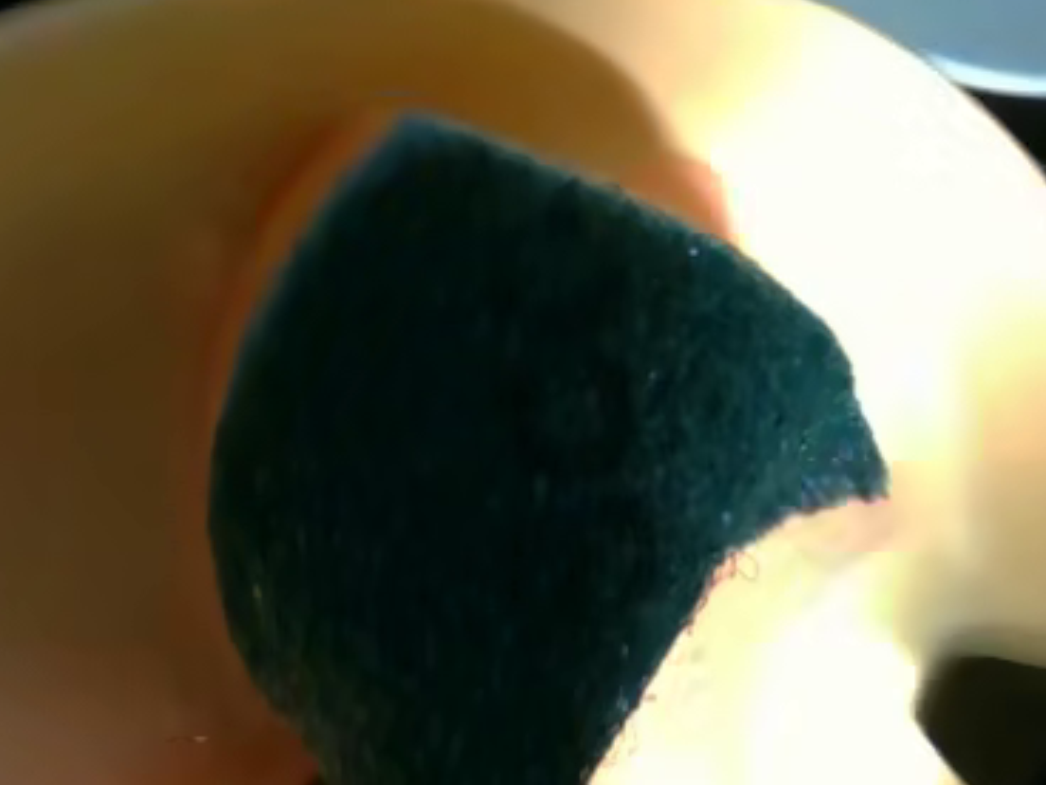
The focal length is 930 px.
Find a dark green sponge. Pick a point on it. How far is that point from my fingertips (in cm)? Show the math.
Where the fingertips would meet: pixel (435, 755), depth ~ 9.5 cm
Dark green sponge: pixel (521, 484), depth ~ 7.0 cm
Ahead = object depth - fingertip depth = 7.0 - 9.5 = -2.5 cm
Right of the fingertips ~ 0.7 cm
Down from the fingertips ~ -2.9 cm
Distance = sqrt(ahead**2 + right**2 + down**2) = sqrt((-2.5)**2 + 0.7**2 + (-2.9)**2) = 3.9 cm
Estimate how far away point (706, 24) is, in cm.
8.4
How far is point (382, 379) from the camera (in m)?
0.072
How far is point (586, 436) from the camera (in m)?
0.069
